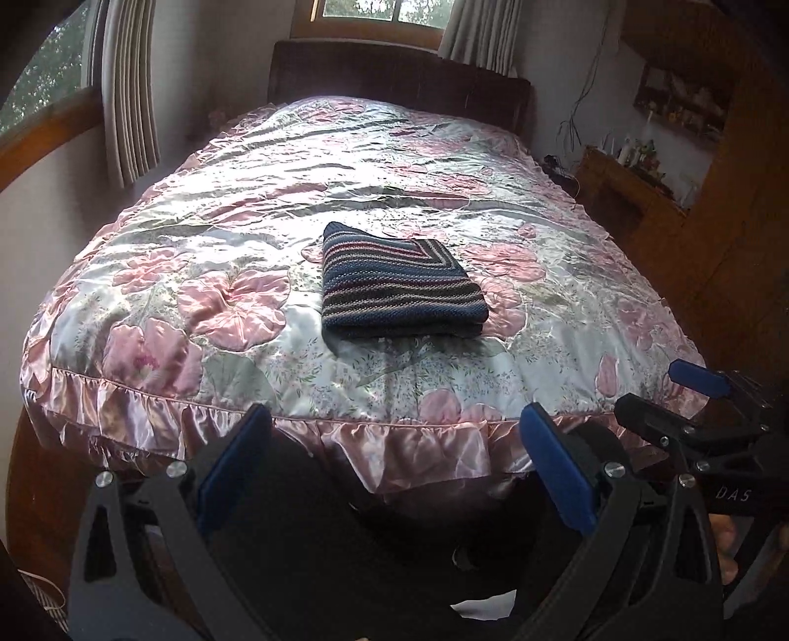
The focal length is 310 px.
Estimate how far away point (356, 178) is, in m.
0.93
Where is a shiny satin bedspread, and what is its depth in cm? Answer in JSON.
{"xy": [246, 196], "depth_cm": 72.1}
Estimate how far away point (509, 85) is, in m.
1.56
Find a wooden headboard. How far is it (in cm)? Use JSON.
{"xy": [394, 73], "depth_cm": 150.9}
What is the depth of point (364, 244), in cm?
53.8
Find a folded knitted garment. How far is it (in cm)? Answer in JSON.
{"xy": [399, 284], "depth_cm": 48.7}
